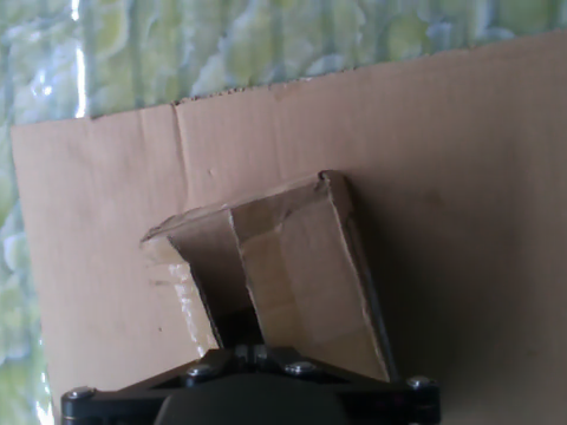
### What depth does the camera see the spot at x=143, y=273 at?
Maybe 0.432 metres.

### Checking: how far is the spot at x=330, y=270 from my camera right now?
Roughly 0.265 metres from the viewpoint.

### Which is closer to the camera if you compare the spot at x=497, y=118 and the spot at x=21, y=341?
I'd say the spot at x=497, y=118.

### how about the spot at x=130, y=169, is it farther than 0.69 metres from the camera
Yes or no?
No

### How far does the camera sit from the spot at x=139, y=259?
Roughly 0.432 metres.

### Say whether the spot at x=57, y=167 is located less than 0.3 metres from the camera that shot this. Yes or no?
No

